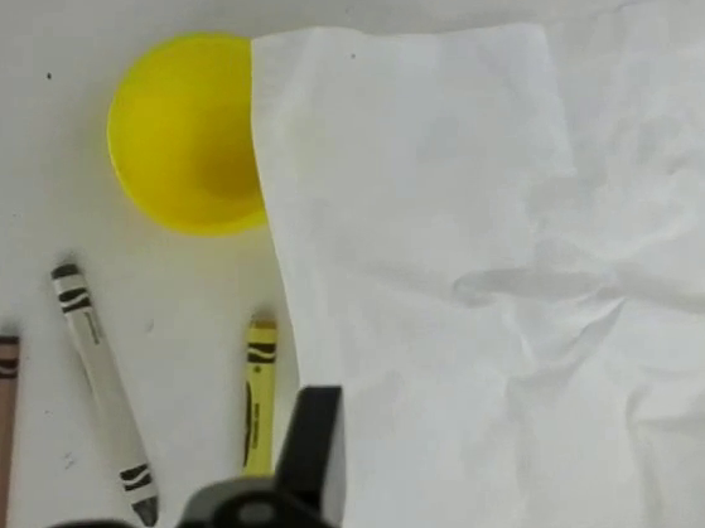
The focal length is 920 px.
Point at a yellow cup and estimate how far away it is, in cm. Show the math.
Pixel: (182, 137)
Opposite edges: (174, 38), (190, 234)
Apparent size = √((190 − 174)² + (234 − 38)²) = 197 px
Real size ≈ 5.8 cm
Distance from the camera = focal length × real size / apparent size = 920 × 5.8 / 197 = 27.1 cm
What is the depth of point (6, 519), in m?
0.30
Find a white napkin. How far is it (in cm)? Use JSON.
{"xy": [568, 213], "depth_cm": 30.0}
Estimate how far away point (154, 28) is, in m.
0.31
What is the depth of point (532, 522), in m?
0.30
